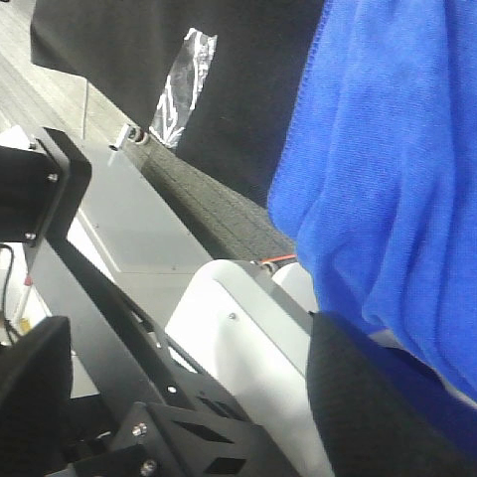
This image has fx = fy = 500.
Question: how far do the fingers have to go forward to get to the towel at 405,149
(in centimeters) Just the number.
Answer: 14.6

Question: For the next grasp on the towel at 405,149, shift left or shift right?
Answer: right

